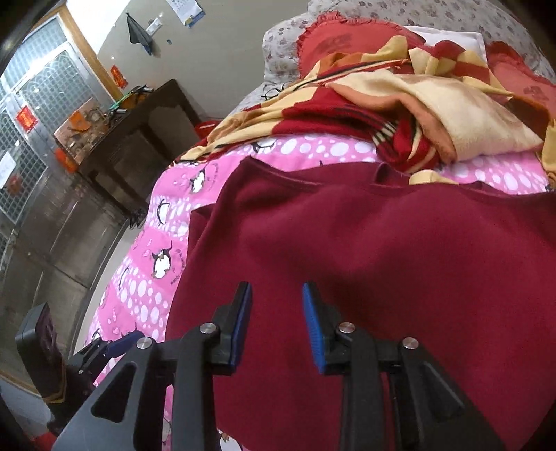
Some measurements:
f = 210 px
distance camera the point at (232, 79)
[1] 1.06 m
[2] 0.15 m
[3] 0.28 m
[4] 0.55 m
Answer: [1]
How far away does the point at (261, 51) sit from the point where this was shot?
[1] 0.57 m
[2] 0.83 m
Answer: [2]
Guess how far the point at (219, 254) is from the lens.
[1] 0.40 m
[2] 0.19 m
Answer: [2]
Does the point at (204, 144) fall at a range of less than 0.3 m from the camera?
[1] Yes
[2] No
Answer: [2]
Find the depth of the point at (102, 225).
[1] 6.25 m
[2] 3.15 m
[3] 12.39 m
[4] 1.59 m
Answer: [4]
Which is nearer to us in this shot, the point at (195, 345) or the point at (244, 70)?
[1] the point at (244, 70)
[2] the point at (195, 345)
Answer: [2]
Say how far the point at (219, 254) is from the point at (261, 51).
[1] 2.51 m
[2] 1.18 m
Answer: [2]
